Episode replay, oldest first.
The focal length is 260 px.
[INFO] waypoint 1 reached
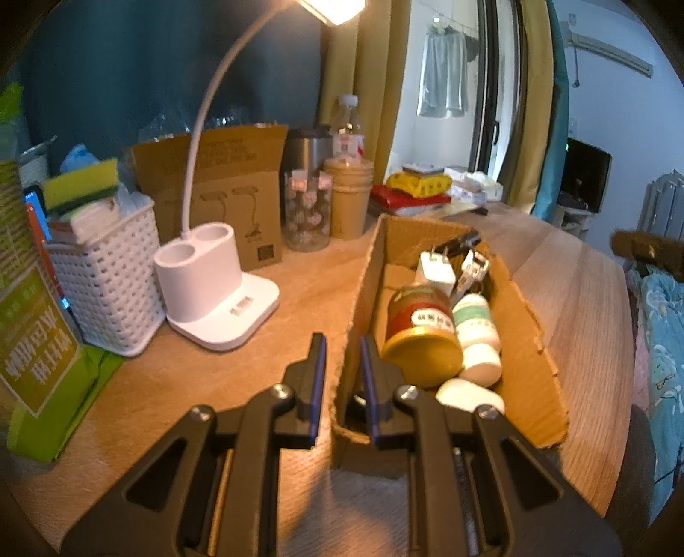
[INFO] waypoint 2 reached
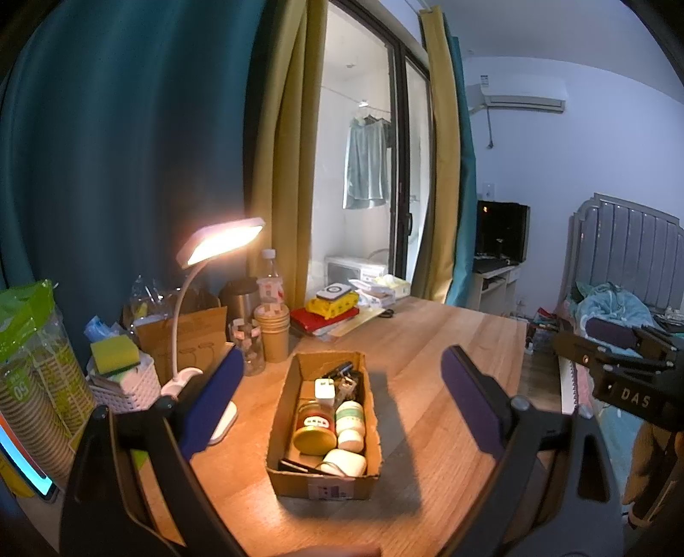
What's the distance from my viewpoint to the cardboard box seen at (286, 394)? 353 mm
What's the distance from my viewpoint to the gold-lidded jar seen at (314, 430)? 283 mm
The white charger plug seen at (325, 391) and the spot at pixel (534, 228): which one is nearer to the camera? the white charger plug seen at (325, 391)
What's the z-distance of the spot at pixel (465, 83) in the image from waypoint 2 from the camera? 1715 mm
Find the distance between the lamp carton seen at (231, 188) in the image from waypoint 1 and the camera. 251 mm
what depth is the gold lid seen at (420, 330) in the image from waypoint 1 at 154 mm
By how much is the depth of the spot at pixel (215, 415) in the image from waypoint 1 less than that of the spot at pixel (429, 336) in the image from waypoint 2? 571 mm
